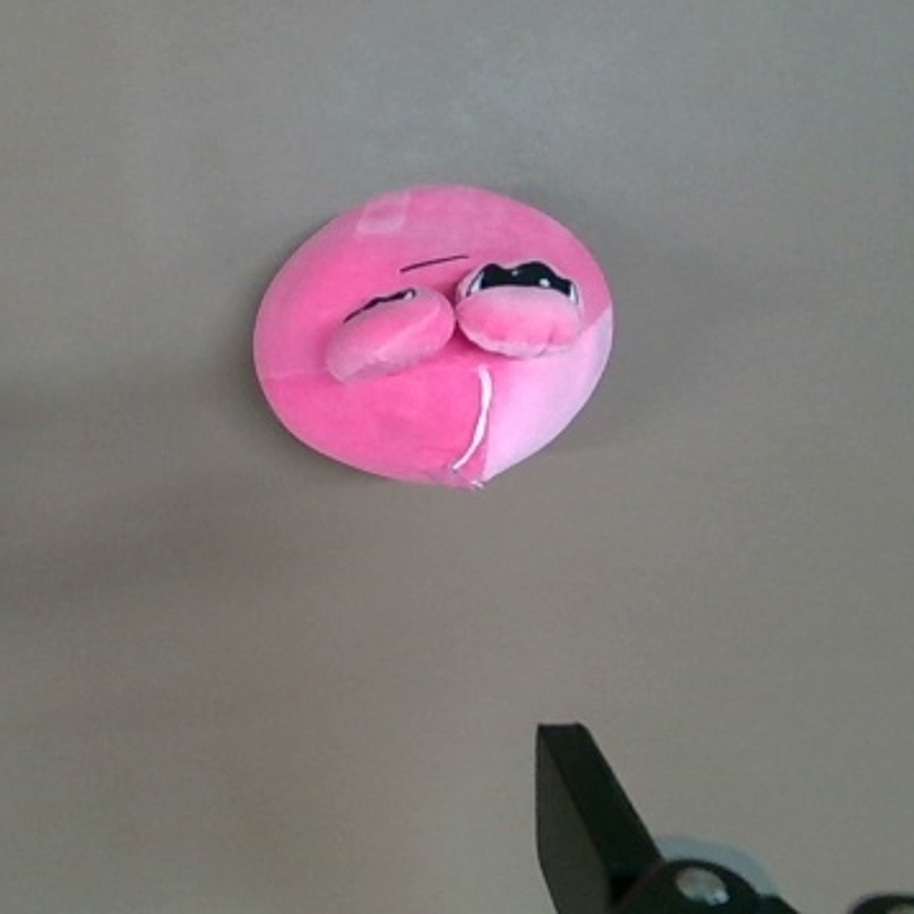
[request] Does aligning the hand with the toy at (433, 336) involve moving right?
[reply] Yep
